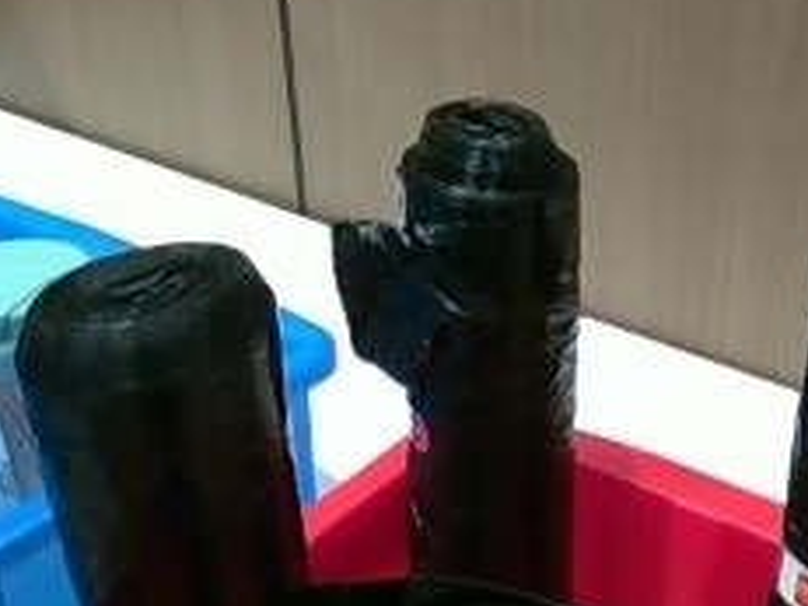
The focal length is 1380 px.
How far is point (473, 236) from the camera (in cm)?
28.5
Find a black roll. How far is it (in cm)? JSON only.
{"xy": [456, 292], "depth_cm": 28.9}
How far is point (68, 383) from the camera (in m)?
0.213
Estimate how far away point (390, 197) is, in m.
0.592
